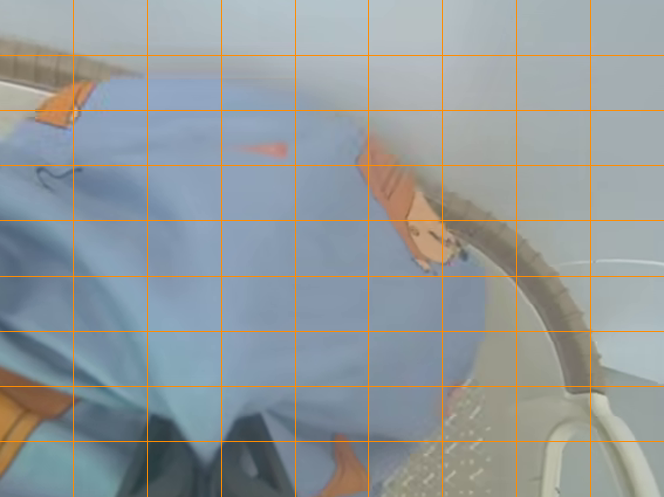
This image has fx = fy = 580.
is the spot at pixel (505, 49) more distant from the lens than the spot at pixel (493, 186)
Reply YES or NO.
NO
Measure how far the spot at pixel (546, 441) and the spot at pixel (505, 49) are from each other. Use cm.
12.7 cm
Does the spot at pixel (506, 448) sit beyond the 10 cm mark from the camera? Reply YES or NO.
YES
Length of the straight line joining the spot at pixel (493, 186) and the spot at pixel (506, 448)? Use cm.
9.6 cm
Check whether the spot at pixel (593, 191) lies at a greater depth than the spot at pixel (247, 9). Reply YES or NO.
YES
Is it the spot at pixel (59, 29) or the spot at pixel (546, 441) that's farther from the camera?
The spot at pixel (546, 441)
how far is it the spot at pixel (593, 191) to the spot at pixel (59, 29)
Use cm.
18.8 cm
